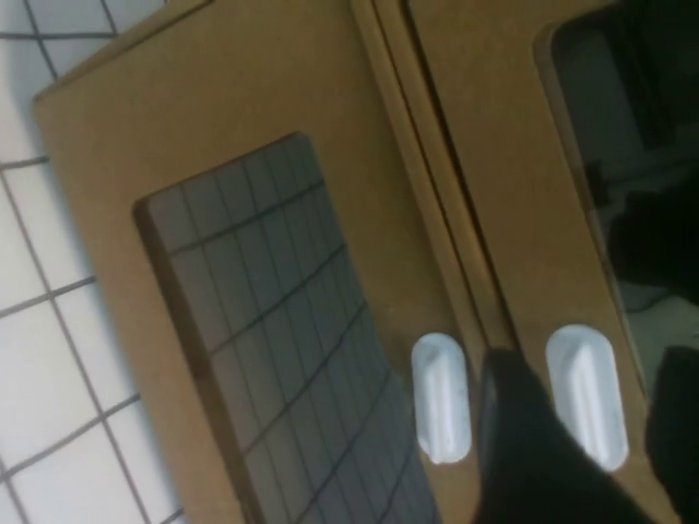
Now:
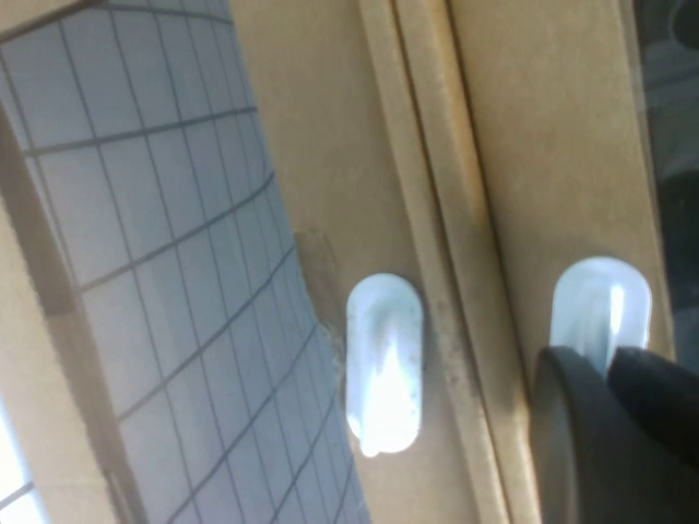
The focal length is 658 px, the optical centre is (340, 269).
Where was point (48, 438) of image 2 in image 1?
[195, 474]
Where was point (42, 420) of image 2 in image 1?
[190, 460]
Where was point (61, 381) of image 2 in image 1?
[206, 429]
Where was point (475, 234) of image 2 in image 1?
[496, 305]
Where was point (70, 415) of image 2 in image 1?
[212, 454]
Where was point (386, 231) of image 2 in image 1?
[435, 306]
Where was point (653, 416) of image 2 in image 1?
on the gripper
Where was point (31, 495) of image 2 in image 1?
[180, 521]
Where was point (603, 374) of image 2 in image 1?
on the gripper
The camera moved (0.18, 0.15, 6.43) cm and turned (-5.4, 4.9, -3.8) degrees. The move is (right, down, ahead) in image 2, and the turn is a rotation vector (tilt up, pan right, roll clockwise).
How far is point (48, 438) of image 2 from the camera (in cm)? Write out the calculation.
Same point in image 1: (195, 474)
Lens distortion: small
Corrected for the turn = (195, 474) rotated by (5.4, -4.9, 3.8) degrees = (128, 400)
Disparity in x = 128 - 48 = 80 px
Pixels from centre = 128 - 340 = -212 px
Depth = (focal length × move right - pixels from centre × move ahead) / disparity = (658 × 0.18 - (-212) × 6.43) / 80 = (118.44 - (-1363.16)) / 80 = 1481.6 / 80 = 18.5 cm
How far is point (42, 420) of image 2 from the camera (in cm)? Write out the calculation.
Same point in image 1: (190, 460)
Lens distortion: small
Corrected for the turn = (190, 460) rotated by (5.4, -4.9, 3.8) degrees = (123, 386)
Disparity in x = 123 - 42 = 81 px
Pixels from centre = 123 - 340 = -217 px
Depth = (focal length × move right - pixels from centre × move ahead) / disparity = (658 × 0.18 - (-217) × 6.43) / 81 = (118.44 - (-1395.31)) / 81 = 1513.75 / 81 = 18.7 cm
